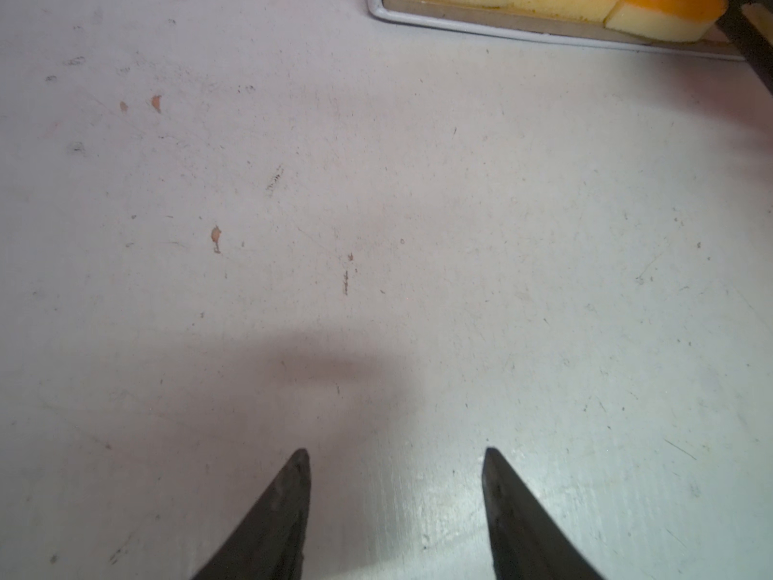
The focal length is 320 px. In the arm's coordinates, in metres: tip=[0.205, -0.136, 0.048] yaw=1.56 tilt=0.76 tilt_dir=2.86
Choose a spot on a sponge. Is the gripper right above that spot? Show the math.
Sponge: pixel (674, 21)
Spot straight below the gripper: (368, 445)
Error right in the picture ≈ 0.189 m
Error up in the picture ≈ 0.228 m
Picture right, in the arm's axes = (cos(yaw), sin(yaw)) = (cos(1.56), sin(1.56)) = (0.011, 1.000)
Picture up, in the arm's axes = (-sin(yaw), cos(yaw)) = (-1.000, 0.011)
Move = error right × picture right + error up × picture up = 0.189 × (0.011, 1.000) + 0.228 × (-1.000, 0.011) = (-0.226, 0.192) m
Target = tip + move = (0.205, -0.136) + (-0.226, 0.192) = (-0.021, 0.056) m
Length of the move = √((-0.226)² + 0.192²) = 0.297 m
Lined up (within 0.02 m)? 0.297 ≥ 0.02, so no
